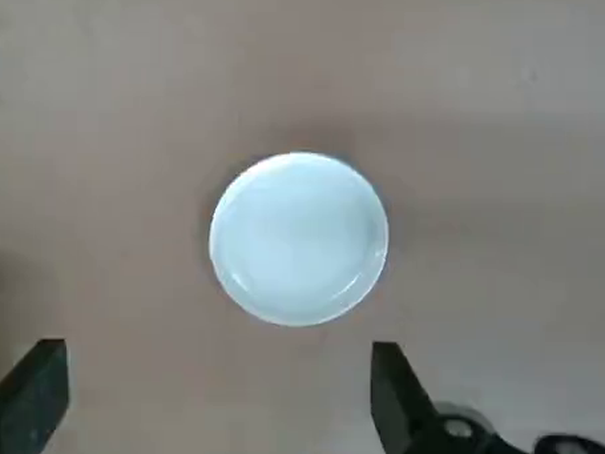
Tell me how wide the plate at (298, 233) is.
18.6 centimetres
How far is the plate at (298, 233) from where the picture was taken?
54.3 centimetres
